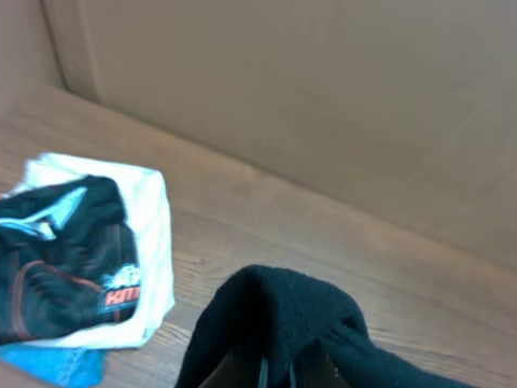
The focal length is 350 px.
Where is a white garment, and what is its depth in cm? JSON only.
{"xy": [56, 168], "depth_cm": 56.2}
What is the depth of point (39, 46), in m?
0.683
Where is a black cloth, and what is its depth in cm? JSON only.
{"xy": [56, 254], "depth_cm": 45.2}
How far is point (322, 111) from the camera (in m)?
0.629
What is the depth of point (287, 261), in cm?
67.2
